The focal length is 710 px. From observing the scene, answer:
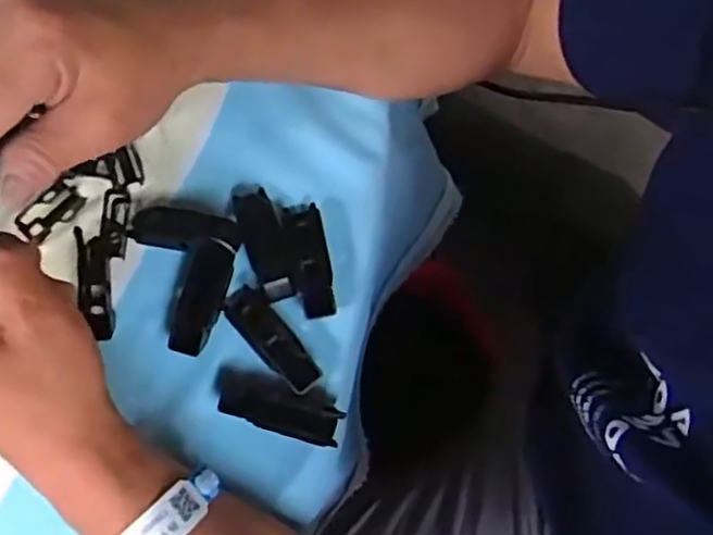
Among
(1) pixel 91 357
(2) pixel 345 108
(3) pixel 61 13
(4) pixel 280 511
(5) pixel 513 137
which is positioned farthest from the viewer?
(5) pixel 513 137

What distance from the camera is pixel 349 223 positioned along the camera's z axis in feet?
1.38

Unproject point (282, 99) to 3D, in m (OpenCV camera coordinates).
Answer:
(-0.045, -0.101, 0.429)

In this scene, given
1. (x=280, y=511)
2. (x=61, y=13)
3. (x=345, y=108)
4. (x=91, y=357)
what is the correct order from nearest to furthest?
(x=61, y=13), (x=91, y=357), (x=280, y=511), (x=345, y=108)

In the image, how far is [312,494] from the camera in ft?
1.33

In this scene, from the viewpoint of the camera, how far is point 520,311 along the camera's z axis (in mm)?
750

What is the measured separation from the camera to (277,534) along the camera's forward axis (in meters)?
0.36

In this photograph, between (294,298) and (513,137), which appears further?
(513,137)

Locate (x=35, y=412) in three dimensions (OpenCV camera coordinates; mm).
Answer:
(-142, 64, 315)

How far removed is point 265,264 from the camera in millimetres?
407

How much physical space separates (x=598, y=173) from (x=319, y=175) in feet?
1.23

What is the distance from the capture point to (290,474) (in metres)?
0.40

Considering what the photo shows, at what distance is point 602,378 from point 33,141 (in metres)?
0.34

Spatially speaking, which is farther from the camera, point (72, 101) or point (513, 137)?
point (513, 137)

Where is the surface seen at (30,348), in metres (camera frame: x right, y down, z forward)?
(-0.142, 0.035, 0.311)

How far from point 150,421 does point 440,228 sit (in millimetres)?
273

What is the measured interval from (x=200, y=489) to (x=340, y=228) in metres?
0.17

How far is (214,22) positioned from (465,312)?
1.577 feet

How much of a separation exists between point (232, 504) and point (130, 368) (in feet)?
0.31

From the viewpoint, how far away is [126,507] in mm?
320

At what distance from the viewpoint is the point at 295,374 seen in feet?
1.29

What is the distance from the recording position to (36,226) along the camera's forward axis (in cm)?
41.9

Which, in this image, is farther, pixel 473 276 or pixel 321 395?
pixel 473 276
